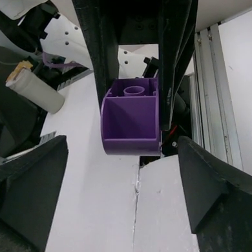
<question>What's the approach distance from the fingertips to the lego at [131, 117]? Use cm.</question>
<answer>1.0</answer>
